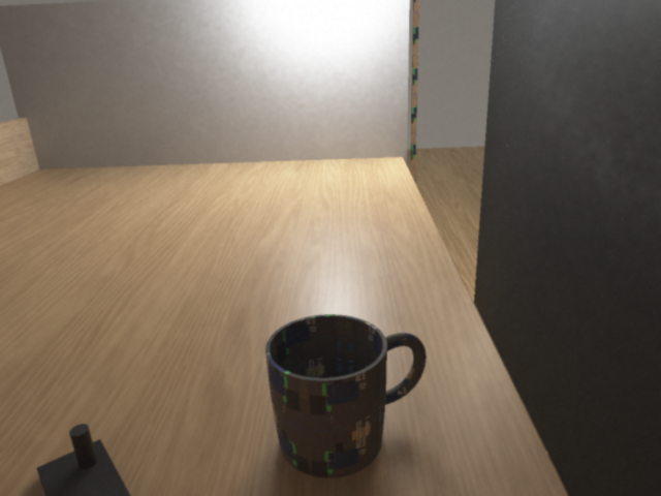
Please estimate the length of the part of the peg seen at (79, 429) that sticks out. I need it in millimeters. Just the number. 28
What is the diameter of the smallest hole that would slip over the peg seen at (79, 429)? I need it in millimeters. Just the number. 12
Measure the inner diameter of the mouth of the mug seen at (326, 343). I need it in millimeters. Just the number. 76
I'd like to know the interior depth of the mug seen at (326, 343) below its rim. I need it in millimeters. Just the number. 78
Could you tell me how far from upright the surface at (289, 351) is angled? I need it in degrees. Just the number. 1
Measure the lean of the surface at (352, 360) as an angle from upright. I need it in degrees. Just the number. 2
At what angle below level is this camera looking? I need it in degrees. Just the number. 22
